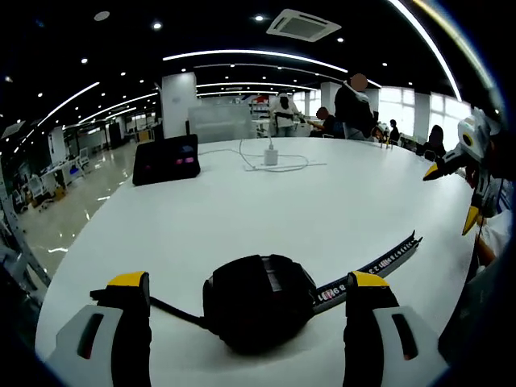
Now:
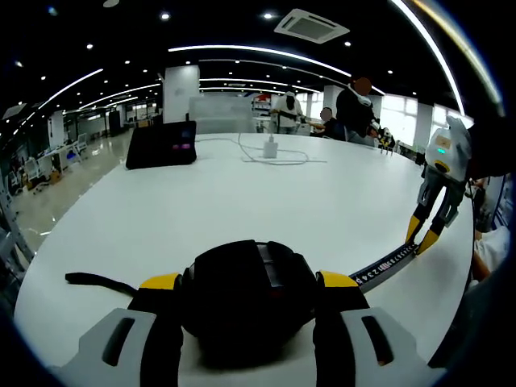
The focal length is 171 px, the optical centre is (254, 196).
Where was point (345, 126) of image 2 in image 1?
[344, 123]
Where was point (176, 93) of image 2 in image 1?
[174, 102]
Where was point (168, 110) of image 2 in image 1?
[168, 119]
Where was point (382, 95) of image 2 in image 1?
[379, 88]
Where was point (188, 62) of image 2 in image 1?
[183, 69]
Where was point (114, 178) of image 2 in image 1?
[122, 196]
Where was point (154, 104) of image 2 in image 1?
[153, 113]
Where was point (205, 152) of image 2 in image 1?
[209, 164]
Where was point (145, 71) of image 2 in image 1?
[142, 81]
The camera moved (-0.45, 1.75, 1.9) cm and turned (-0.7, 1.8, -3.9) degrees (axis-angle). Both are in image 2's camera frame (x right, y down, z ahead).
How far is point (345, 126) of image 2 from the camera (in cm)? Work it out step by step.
In image 1: (344, 123)
Lens distortion: too large to triangulate
Estimated depth ≈ 129.7 cm
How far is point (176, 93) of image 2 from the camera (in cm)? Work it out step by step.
In image 1: (174, 102)
Lens distortion: too large to triangulate
Estimated depth ≈ 350.6 cm
